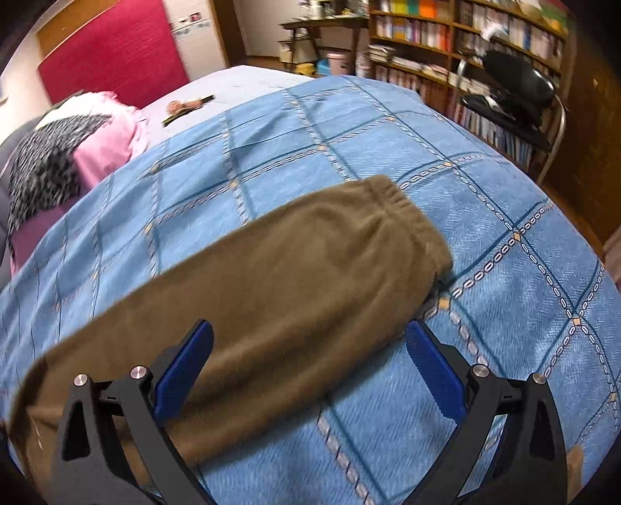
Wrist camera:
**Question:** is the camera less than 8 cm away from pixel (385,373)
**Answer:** No

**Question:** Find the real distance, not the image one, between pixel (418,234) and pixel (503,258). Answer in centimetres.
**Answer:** Pixel (418,234) and pixel (503,258) sit about 10.1 cm from each other.

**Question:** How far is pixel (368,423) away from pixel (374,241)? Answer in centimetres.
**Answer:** In the real scene, pixel (368,423) and pixel (374,241) are separated by 14.8 cm, point to point.

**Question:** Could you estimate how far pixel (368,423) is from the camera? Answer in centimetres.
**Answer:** Relative to the camera, pixel (368,423) sits at a depth of 13.4 cm.

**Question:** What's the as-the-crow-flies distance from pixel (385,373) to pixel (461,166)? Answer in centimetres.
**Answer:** Measured in 3D, the distance from pixel (385,373) to pixel (461,166) is 26.5 cm.

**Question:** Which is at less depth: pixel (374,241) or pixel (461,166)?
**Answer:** Of pixel (374,241) and pixel (461,166), the lower depth value goes to pixel (374,241).

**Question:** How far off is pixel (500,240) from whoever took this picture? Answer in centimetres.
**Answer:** The estimated depth of pixel (500,240) from the camera is 18.7 cm.

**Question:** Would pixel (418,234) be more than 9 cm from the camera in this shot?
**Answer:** Yes

